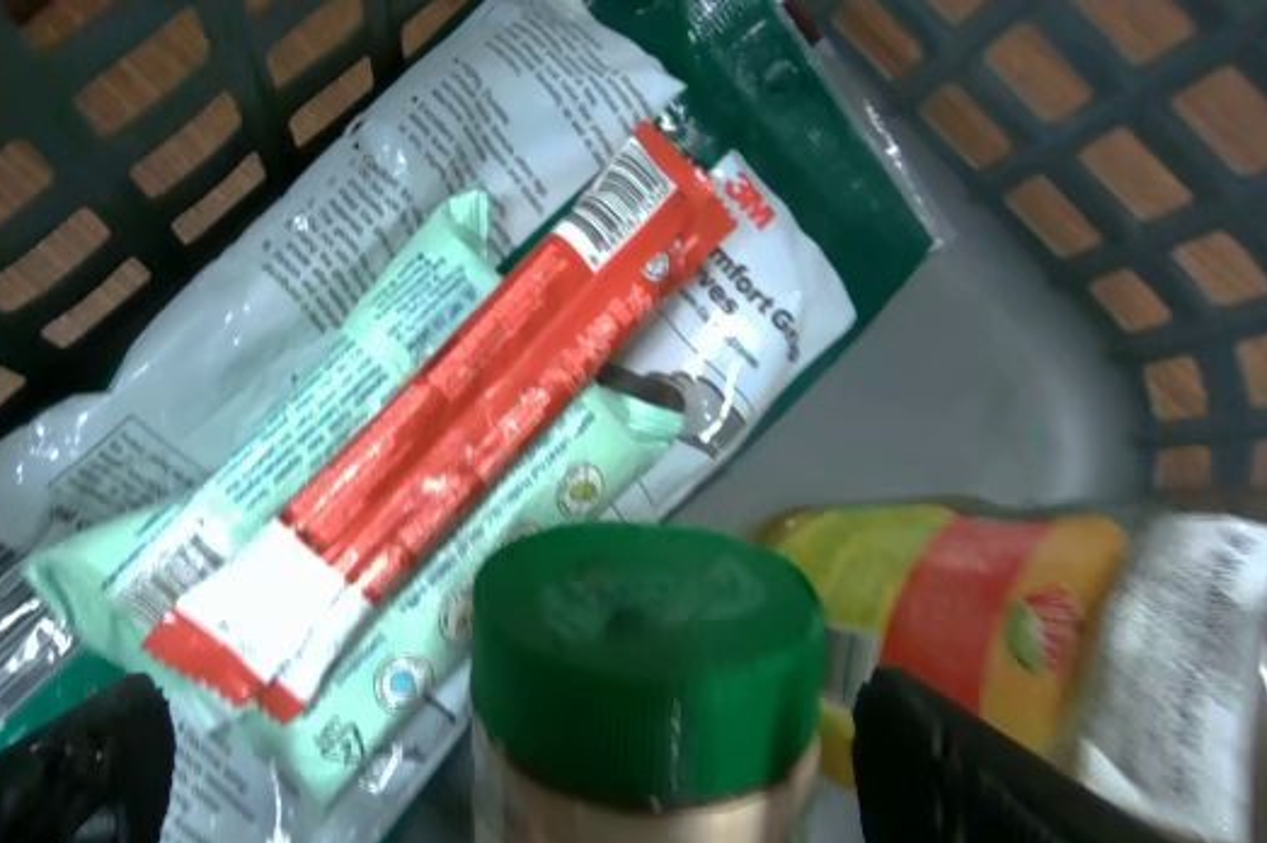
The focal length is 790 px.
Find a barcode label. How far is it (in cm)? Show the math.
Location: (628, 192)
Endpoints: (594, 185), (638, 226)
Apparent size = sqrt((638 - 594)**2 + (226 - 185)**2) = 60 px
Actual size ~ 1.3 cm
Distance from the camera = focal length * actual size / apparent size = 790 * 1.3 / 60 = 17.1 cm
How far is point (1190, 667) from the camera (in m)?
0.10
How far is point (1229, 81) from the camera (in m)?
0.17
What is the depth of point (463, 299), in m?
0.17
